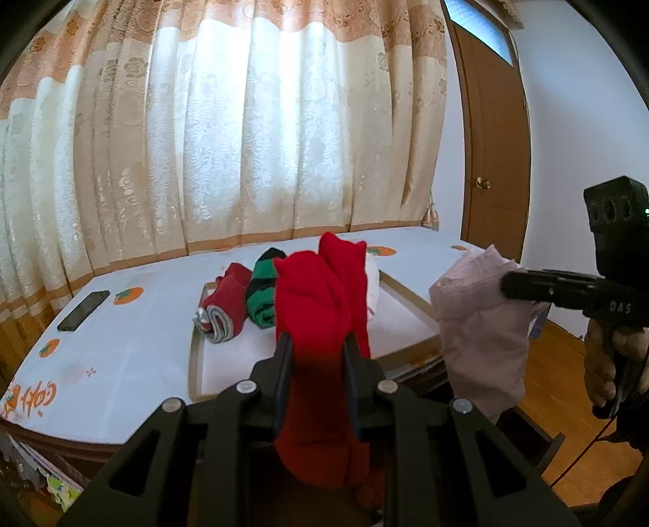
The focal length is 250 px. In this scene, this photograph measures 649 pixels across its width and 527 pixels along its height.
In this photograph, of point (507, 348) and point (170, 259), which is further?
point (170, 259)

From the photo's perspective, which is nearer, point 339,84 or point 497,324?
point 497,324

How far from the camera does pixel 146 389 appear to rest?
21.0cm

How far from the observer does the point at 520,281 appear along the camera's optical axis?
122 mm

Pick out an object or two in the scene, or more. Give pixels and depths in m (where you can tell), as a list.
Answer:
- phone (83, 310)
- dark red roll (225, 304): 0.293 m
- curtain (243, 142): 0.556 m
- bed (122, 357): 0.252 m
- shallow drawer (410, 300): 0.356 m
- bright red underwear (321, 308): 0.118 m

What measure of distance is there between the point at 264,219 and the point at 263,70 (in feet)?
1.44

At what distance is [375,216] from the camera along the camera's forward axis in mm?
801

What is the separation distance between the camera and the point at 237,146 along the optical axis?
0.56 m

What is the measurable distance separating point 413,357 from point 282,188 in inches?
22.61

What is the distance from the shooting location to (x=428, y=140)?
0.72m

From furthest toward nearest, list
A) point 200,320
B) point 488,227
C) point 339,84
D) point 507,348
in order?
1. point 488,227
2. point 339,84
3. point 200,320
4. point 507,348

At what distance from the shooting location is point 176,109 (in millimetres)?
450

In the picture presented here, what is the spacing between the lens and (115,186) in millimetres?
460

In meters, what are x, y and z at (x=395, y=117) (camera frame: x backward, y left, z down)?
(-0.649, -0.250, -0.513)

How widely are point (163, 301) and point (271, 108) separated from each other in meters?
0.55

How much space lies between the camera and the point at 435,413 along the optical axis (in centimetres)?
6.6

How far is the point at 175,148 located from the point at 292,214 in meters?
0.39

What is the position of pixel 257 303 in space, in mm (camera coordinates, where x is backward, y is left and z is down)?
(-312, 77, 33)
